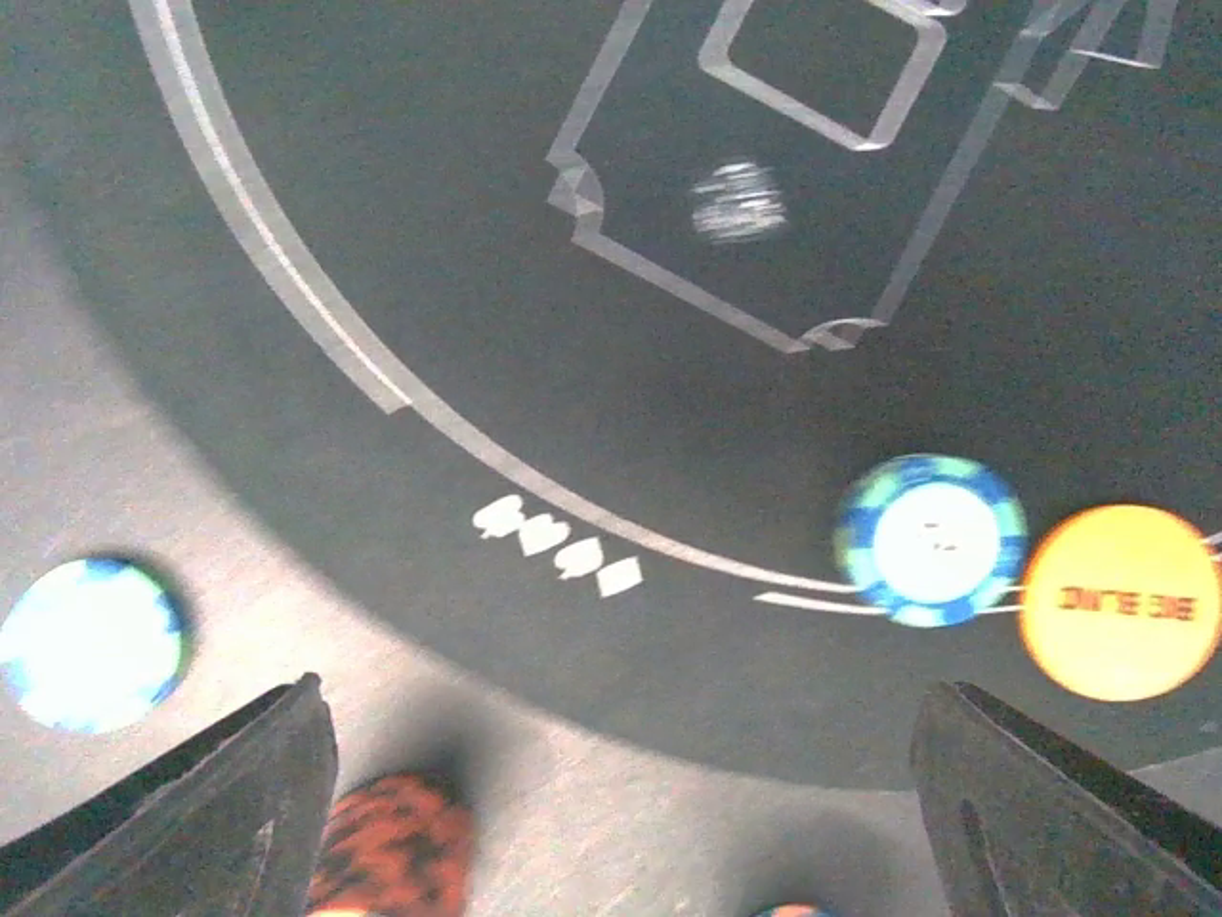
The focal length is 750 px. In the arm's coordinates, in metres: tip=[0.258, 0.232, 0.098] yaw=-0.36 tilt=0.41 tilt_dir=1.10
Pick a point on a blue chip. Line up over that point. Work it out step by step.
Blue chip: pixel (930, 533)
Where the gripper would land: (605, 579)
Error right in the picture ~ 0.075 m
Error up in the picture ~ 0.012 m
Picture right, in the arm's axes = (cos(yaw), sin(yaw)) = (cos(-0.36), sin(-0.36)) = (0.936, -0.352)
Picture up, in the arm's axes = (-sin(yaw), cos(yaw)) = (0.352, 0.936)
Move = error right * picture right + error up * picture up = 0.075 * (0.936, -0.352) + 0.012 * (0.352, 0.936) = (0.074, -0.015) m
Goal = tip + move = (0.258, 0.232) + (0.074, -0.015) = (0.332, 0.217) m
Distance to move = sqrt(0.074**2 + (-0.015)**2) = 0.076 m
Lined up already (within 0.02 m)? 0.076 >= 0.02, so no
